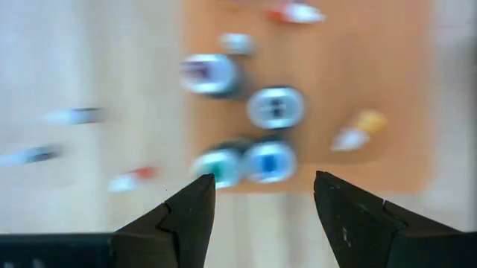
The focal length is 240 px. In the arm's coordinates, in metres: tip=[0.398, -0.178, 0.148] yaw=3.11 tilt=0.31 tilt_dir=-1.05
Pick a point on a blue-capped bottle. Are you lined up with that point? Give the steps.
Blue-capped bottle: pixel (270, 161)
Where the gripper would land: (269, 155)
Gap right in the picture ≈ 0.000 m
Gap up in the picture ≈ -0.004 m
Picture right, in the arm's axes = (cos(yaw), sin(yaw)) = (cos(3.11), sin(3.11)) = (-1.000, 0.032)
Picture up, in the arm's axes = (-sin(yaw), cos(yaw)) = (-0.032, -1.000)
Move = gap right · picture right + gap up · picture up = 0.000 · (-1.000, 0.032) + (-0.004) · (-0.032, -1.000) = (0.000, 0.004) m
Goal = tip + move = (0.398, -0.178) + (0.000, 0.004) = (0.398, -0.174) m
Length of the move = √(0.000² + 0.004²) = 0.004 m
Lined up (within 0.02 m)? 0.004 < 0.02, so yes
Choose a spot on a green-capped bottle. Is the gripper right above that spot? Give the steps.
Green-capped bottle: pixel (218, 165)
Where the gripper would land: (269, 155)
Gap right in the picture ≈ -0.036 m
Gap up in the picture ≈ -0.007 m
Picture right, in the arm's axes = (cos(yaw), sin(yaw)) = (cos(3.11), sin(3.11)) = (-1.000, 0.032)
Picture up, in the arm's axes = (-sin(yaw), cos(yaw)) = (-0.032, -1.000)
Move = gap right · picture right + gap up · picture up = -0.036 · (-1.000, 0.032) + (-0.007) · (-0.032, -1.000) = (0.036, 0.006) m
Goal = tip + move = (0.398, -0.178) + (0.036, 0.006) = (0.434, -0.172) m
Length of the move = √(0.036² + 0.006²) = 0.036 m
Lined up (within 0.02 m)? 0.036 ≥ 0.02, so no
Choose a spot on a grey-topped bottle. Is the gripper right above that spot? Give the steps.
Grey-topped bottle: pixel (276, 106)
Where the gripper would land: (269, 155)
Gap right in the picture ≈ 0.002 m
Gap up in the picture ≈ 0.037 m
Picture right, in the arm's axes = (cos(yaw), sin(yaw)) = (cos(3.11), sin(3.11)) = (-1.000, 0.032)
Picture up, in the arm's axes = (-sin(yaw), cos(yaw)) = (-0.032, -1.000)
Move = gap right · picture right + gap up · picture up = 0.002 · (-1.000, 0.032) + 0.037 · (-0.032, -1.000) = (-0.003, -0.037) m
Goal = tip + move = (0.398, -0.178) + (-0.003, -0.037) = (0.395, -0.215) m
Length of the move = √((-0.003)² + (-0.037)²) = 0.037 m
Lined up (within 0.02 m)? 0.037 ≥ 0.02, so no
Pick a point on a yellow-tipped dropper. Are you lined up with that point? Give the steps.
Yellow-tipped dropper: pixel (358, 125)
Where the gripper would land: (269, 155)
Gap right in the picture ≈ 0.082 m
Gap up in the picture ≈ 0.019 m
Picture right, in the arm's axes = (cos(yaw), sin(yaw)) = (cos(3.11), sin(3.11)) = (-1.000, 0.032)
Picture up, in the arm's axes = (-sin(yaw), cos(yaw)) = (-0.032, -1.000)
Move = gap right · picture right + gap up · picture up = 0.082 · (-1.000, 0.032) + 0.019 · (-0.032, -1.000) = (-0.083, -0.016) m
Goal = tip + move = (0.398, -0.178) + (-0.083, -0.016) = (0.315, -0.194) m
Length of the move = √((-0.083)² + (-0.016)²) = 0.085 m
Lined up (within 0.02 m)? 0.085 ≥ 0.02, so no
